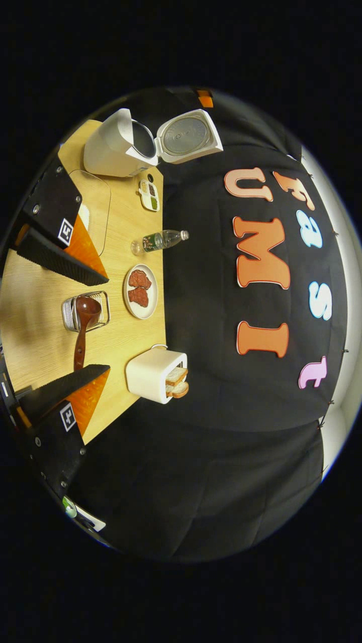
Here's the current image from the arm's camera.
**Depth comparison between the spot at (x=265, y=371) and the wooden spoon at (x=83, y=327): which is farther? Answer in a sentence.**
The more distant is the spot at (x=265, y=371).

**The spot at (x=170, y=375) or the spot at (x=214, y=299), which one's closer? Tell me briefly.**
The spot at (x=170, y=375).

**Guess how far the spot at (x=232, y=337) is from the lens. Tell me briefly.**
720 millimeters or so.

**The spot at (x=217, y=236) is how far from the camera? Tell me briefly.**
Maybe 677 millimeters.

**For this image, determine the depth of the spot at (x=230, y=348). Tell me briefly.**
Looks like 731 millimeters.

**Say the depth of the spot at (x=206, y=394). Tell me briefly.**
802 millimeters from the camera.

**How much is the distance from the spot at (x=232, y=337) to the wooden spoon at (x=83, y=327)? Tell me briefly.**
Looks like 685 millimeters.

